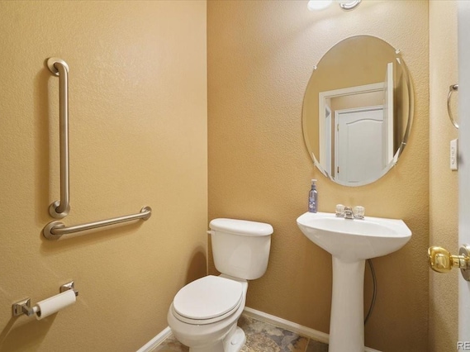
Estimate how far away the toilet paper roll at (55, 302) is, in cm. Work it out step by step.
Edges: (34, 314), (76, 296)
Actual span: about 18.2 cm
Span in the image = sqrt((76 - 34)^2 + (314 - 296)^2) = 46 px
Focal length: about 220 px
Depth = focal length * actual span / span in the image = 220 * 18.2 / 46 = 87.0 cm
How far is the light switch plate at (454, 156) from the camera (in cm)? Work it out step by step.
Edges: (454, 138), (454, 170)
Actual span: about 11.6 cm
Span in the image = 170 - 138 = 32 px
Depth = focal length * actual span / span in the image = 220 * 11.6 / 32 = 79.8 cm
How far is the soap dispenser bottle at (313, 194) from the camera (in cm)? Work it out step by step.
Edges: (313, 179), (312, 212)
Actual span: about 22.0 cm
Span in the image = sqrt((313 - 312)^2 + (212 - 179)^2) = 33 px
Depth = focal length * actual span / span in the image = 220 * 22.0 / 33 = 146.7 cm
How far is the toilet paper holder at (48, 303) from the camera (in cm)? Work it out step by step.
Edges: (13, 316), (77, 291)
Actual span: about 27.1 cm
Span in the image = sqrt((77 - 13)^2 + (316 - 291)^2) = 69 px
Depth = focal length * actual span / span in the image = 220 * 27.1 / 69 = 86.4 cm
